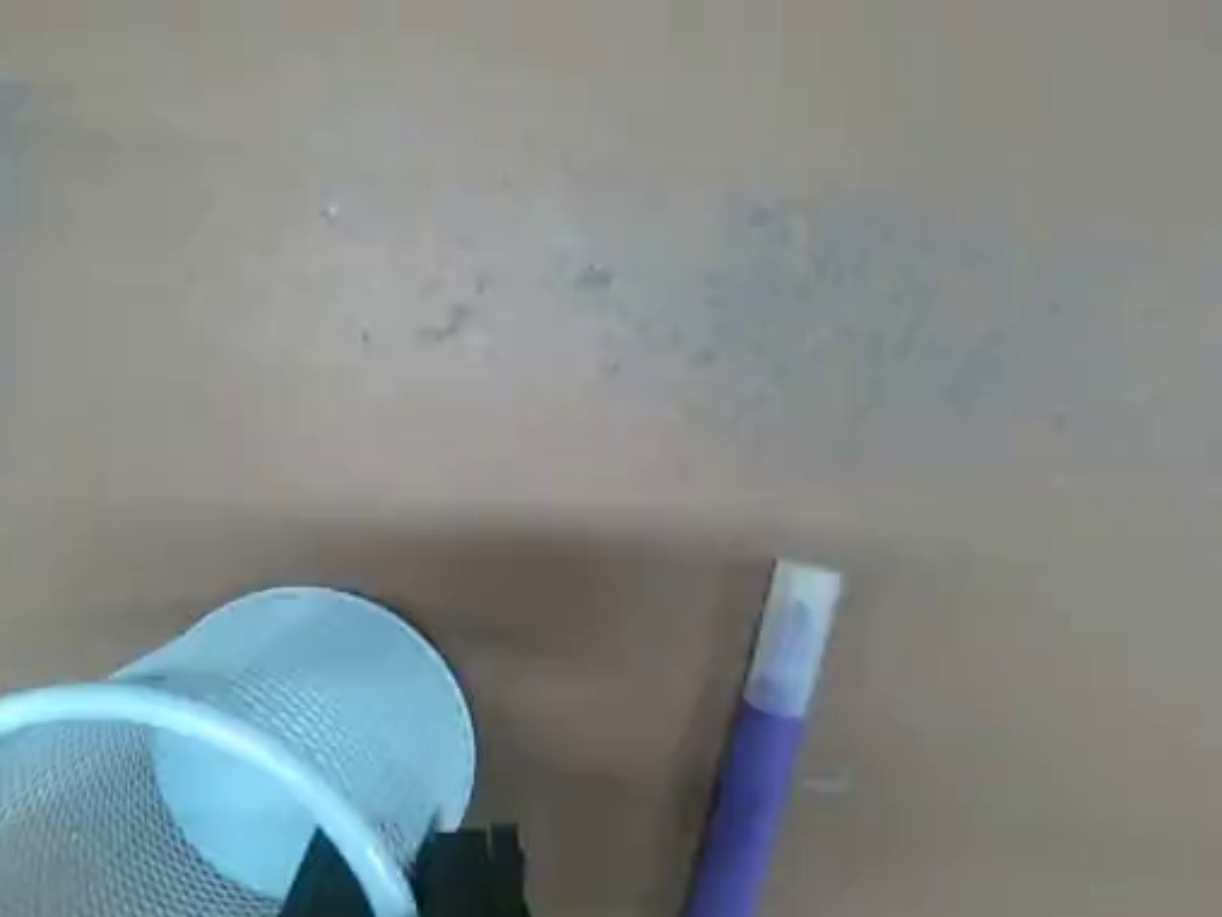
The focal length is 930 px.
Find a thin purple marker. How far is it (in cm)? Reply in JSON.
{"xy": [754, 783], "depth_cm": 22.6}
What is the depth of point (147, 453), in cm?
22.3
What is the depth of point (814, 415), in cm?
22.0
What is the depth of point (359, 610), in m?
0.220
